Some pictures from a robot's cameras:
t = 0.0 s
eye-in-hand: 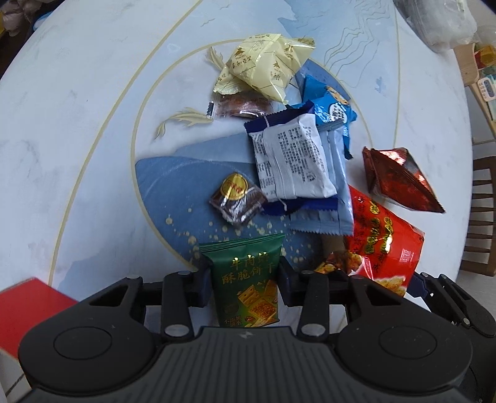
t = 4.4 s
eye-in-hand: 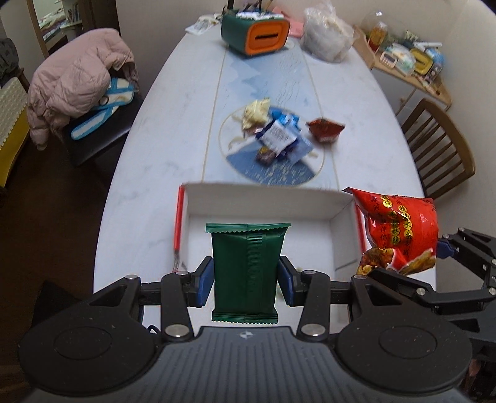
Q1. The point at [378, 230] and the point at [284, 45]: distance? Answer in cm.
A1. 89.7

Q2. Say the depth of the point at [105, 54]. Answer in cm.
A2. 76.0

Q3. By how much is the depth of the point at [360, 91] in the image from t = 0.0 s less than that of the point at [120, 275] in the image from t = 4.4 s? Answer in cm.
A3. 12.0

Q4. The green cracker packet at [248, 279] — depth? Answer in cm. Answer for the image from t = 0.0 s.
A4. 13.0

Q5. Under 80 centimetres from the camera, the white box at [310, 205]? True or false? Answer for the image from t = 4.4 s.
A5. True

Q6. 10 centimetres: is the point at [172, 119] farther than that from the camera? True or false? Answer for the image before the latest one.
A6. True

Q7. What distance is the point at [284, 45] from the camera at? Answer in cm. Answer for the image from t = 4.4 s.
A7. 75.9

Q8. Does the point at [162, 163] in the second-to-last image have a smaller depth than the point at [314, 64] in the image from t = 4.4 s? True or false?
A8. True

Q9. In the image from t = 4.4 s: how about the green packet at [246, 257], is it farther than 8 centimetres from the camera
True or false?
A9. True

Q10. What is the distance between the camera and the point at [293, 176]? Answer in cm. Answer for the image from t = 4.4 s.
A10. 48.8

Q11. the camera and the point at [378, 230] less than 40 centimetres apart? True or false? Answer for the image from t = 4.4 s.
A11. True

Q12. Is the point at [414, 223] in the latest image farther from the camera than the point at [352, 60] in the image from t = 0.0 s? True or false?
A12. False

